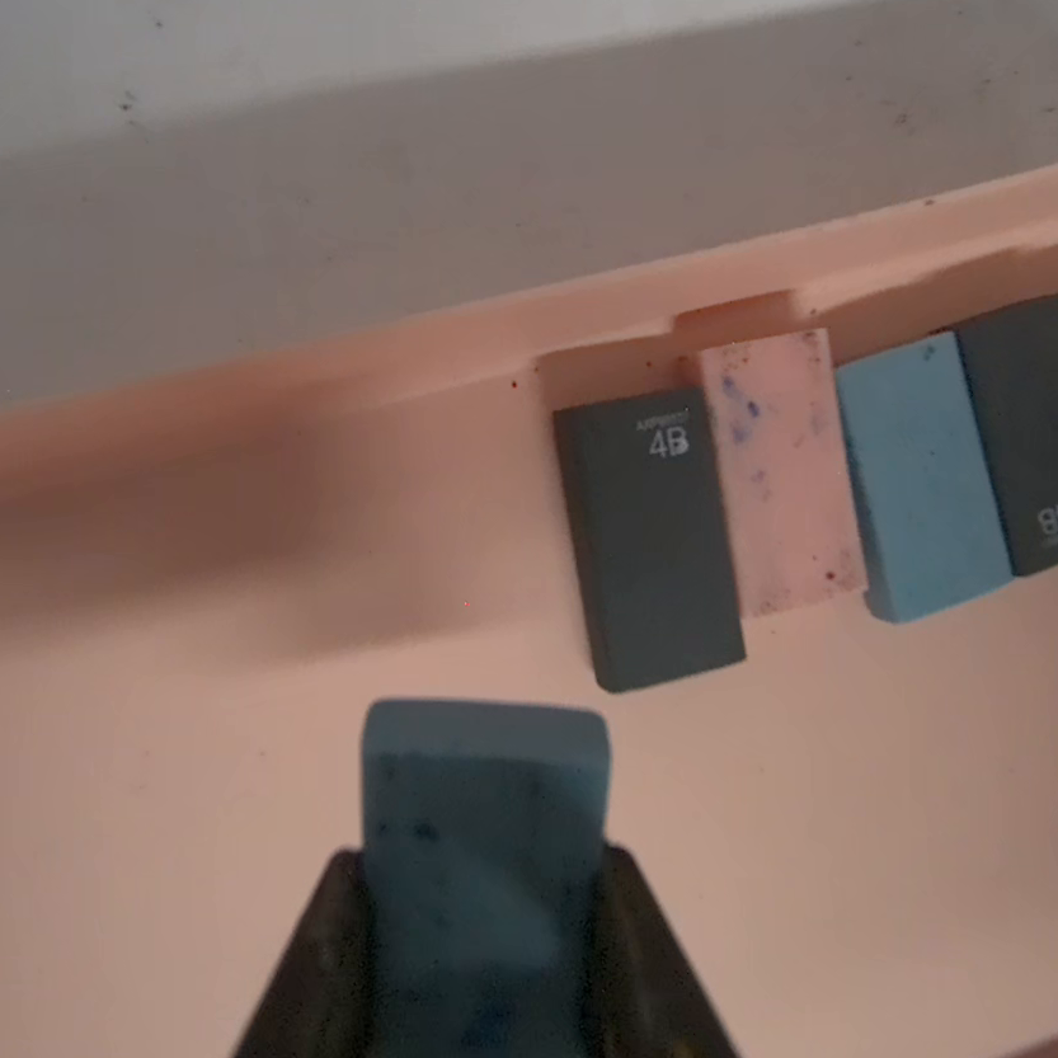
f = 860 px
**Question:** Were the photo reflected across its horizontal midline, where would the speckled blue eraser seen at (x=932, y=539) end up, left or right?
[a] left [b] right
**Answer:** b

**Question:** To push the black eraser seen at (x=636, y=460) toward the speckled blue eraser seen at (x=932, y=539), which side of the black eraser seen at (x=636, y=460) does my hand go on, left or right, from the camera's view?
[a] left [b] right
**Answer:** a

